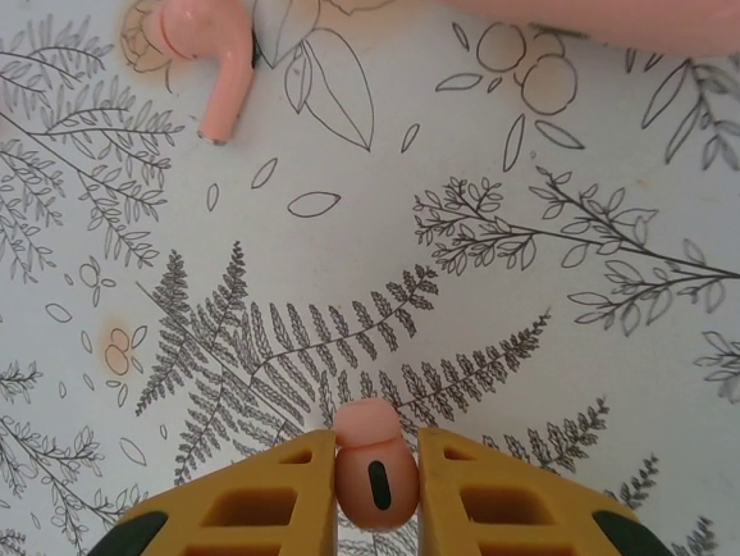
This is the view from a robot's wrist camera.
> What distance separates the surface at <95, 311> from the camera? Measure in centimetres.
13.9
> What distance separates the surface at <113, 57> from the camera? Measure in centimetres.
12.1
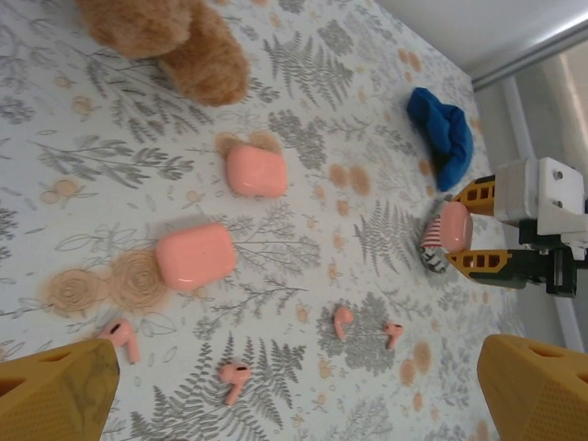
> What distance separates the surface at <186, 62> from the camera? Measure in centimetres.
26.2
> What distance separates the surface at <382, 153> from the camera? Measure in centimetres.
50.3
